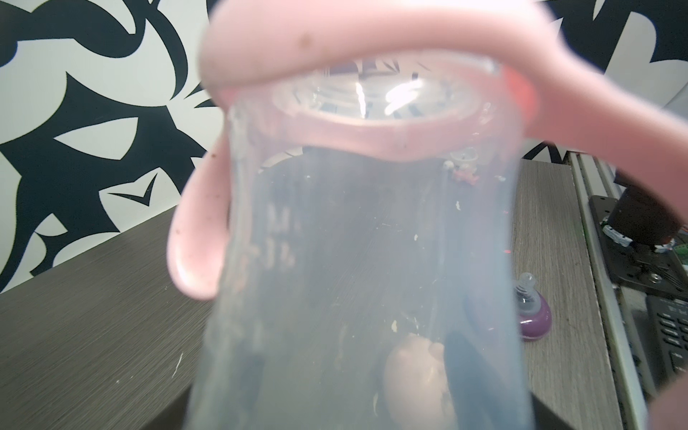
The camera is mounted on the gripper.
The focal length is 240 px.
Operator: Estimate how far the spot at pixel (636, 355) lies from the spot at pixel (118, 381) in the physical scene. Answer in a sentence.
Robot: Between the spot at pixel (118, 381) and the spot at pixel (636, 355), the distance is 513 millimetres.
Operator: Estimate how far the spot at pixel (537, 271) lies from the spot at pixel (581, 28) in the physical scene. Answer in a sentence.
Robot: Between the spot at pixel (581, 28) and the spot at pixel (537, 271), the distance is 521 millimetres.
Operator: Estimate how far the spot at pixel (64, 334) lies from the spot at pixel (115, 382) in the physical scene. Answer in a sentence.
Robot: Between the spot at pixel (115, 382) and the spot at pixel (64, 334), the distance is 121 millimetres.
